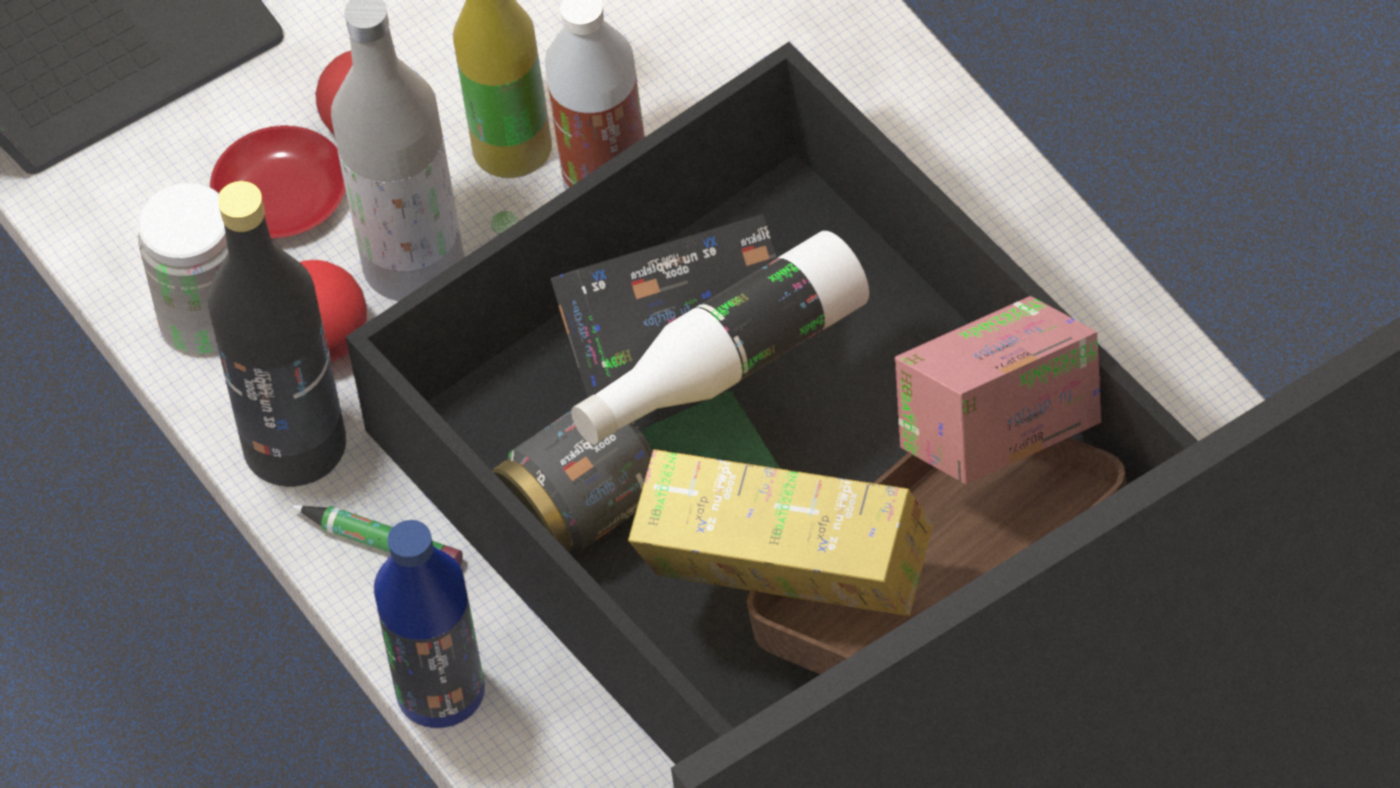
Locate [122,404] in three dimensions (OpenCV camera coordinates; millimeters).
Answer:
(-515, 9, 5818)

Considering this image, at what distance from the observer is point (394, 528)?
4.43 metres

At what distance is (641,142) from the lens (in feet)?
15.41

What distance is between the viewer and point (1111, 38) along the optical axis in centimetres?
596.5

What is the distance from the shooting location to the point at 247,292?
4522 mm

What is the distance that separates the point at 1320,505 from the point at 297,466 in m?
0.87

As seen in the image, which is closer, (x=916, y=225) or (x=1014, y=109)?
(x=916, y=225)

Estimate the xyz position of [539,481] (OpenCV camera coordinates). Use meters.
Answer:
(-0.113, 0.061, 4.583)

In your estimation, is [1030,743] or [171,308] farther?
[171,308]

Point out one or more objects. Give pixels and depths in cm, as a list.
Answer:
- bottle [393, 161]: 463.6 cm
- box [998, 389]: 450.3 cm

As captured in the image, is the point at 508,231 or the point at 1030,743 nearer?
the point at 1030,743

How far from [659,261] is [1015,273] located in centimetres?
25.1

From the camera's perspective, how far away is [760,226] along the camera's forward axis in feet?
15.31

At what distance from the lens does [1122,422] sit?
15.045ft

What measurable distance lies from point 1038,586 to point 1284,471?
0.19 meters

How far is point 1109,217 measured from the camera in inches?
230.42

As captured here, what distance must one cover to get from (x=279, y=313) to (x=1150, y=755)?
714 millimetres

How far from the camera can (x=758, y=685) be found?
456.9cm
